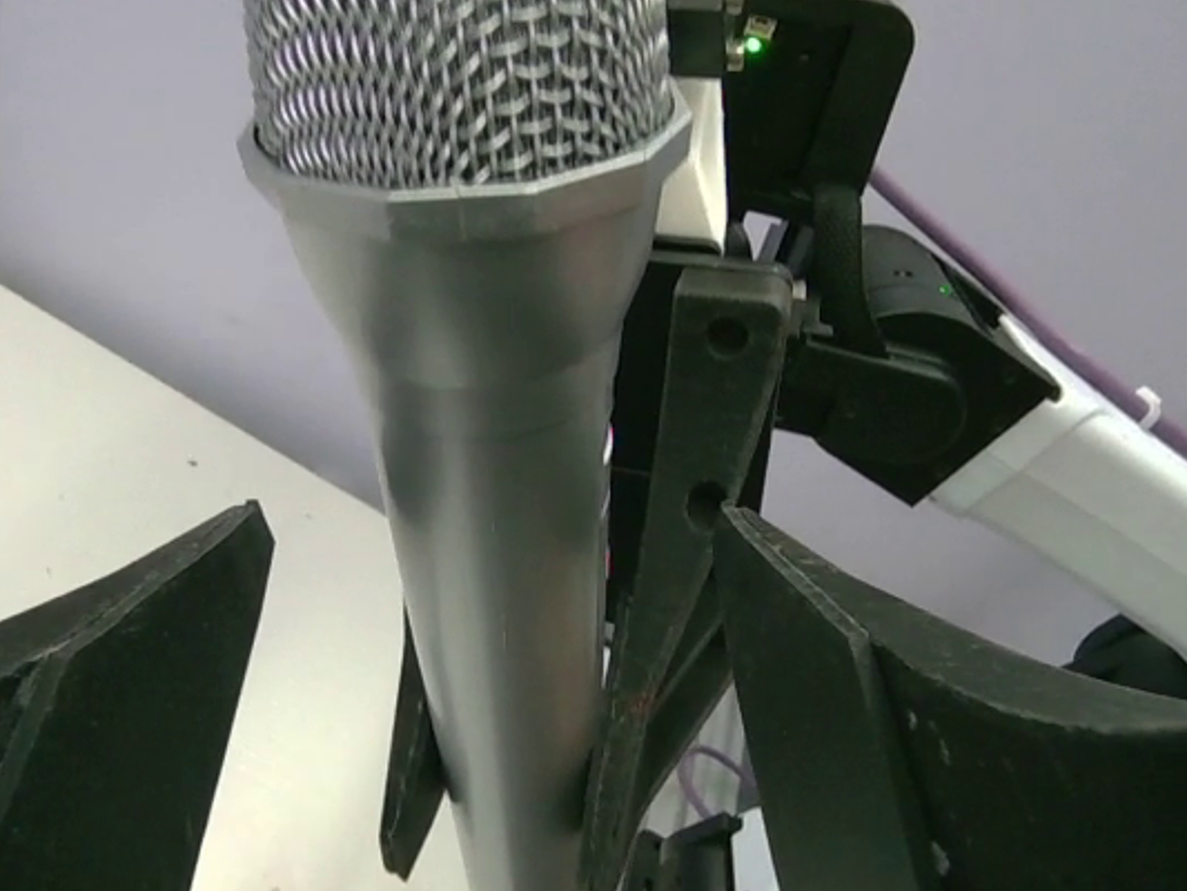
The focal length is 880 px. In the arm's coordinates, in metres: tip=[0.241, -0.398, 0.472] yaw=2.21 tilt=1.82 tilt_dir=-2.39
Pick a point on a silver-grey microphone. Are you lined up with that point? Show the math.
Silver-grey microphone: at (464, 141)
Spot straight below the gripper: (417, 664)
Gap right in the image ≈ -0.028 m, ignoring height (the point only appears right of the landing spot because of the viewpoint)
Gap up in the image ≈ -0.014 m, ignoring height (the point only appears above the landing spot because of the viewpoint)
Image right, in the arm's axes = (cos(yaw), sin(yaw)) = (cos(2.21), sin(2.21)) = (-0.597, 0.803)
Image up, in the arm's axes = (-sin(yaw), cos(yaw)) = (-0.803, -0.597)
Move = gap right × image right + gap up × image up = -0.028 × (-0.597, 0.803) + (-0.014) × (-0.803, -0.597) = (0.028, -0.014) m
Target = tip + move = (0.241, -0.398) + (0.028, -0.014) = (0.269, -0.412) m
Length of the move = √(0.028² + (-0.014)²) = 0.031 m
Lined up (within 0.02 m)? 0.031 ≥ 0.02, so no
